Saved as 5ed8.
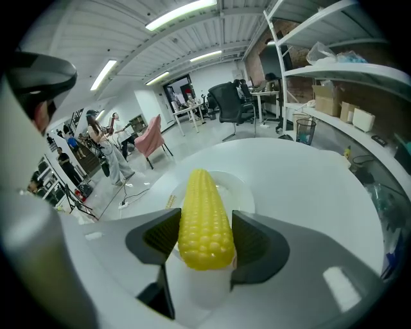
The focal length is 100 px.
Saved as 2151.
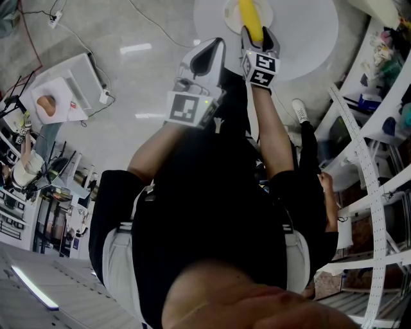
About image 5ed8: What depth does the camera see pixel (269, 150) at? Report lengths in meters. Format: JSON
{"answer_m": 0.23}

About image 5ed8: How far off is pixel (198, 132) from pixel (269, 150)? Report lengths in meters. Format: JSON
{"answer_m": 2.62}

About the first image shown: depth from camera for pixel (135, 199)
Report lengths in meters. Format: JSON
{"answer_m": 1.12}

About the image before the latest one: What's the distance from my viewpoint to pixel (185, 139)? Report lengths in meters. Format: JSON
{"answer_m": 2.47}

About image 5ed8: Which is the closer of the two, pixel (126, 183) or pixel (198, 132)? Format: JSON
{"answer": "pixel (126, 183)"}

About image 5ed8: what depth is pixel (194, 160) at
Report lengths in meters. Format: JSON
{"answer_m": 0.30}

